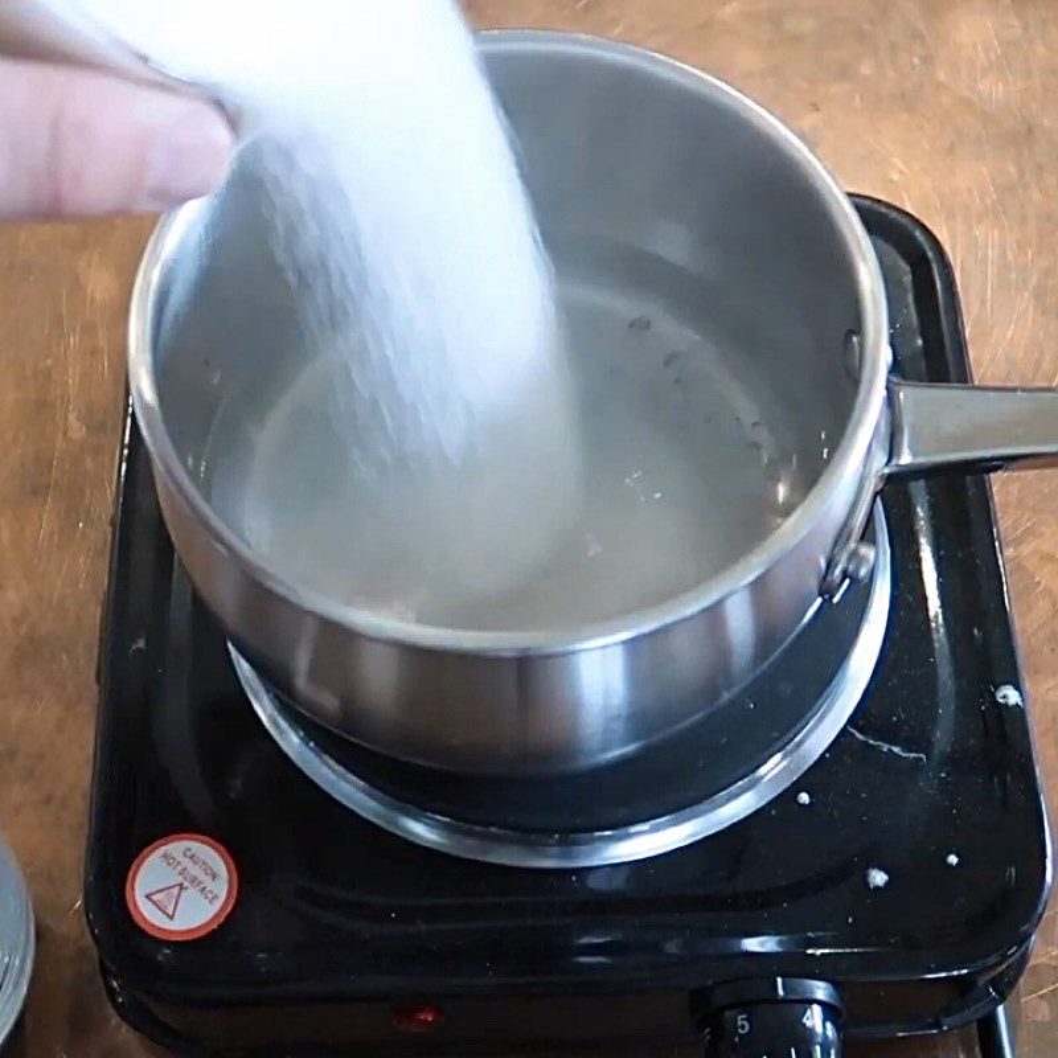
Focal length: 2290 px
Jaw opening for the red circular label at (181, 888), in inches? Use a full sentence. The breadth of the red circular label at (181, 888) is about 1.2 inches.
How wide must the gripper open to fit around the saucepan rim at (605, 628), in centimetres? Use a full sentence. The width across the saucepan rim at (605, 628) works out to 17.1 centimetres.
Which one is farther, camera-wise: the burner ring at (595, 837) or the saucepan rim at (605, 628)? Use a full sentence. Comparing the burner ring at (595, 837) with the saucepan rim at (605, 628), the object at greater depth is the burner ring.
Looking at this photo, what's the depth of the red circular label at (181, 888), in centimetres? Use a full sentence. From the lens, the red circular label at (181, 888) is about 58.4 centimetres away.
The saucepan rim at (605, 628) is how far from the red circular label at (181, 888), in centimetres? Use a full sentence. The distance of the red circular label at (181, 888) from the saucepan rim at (605, 628) is about 14.6 centimetres.
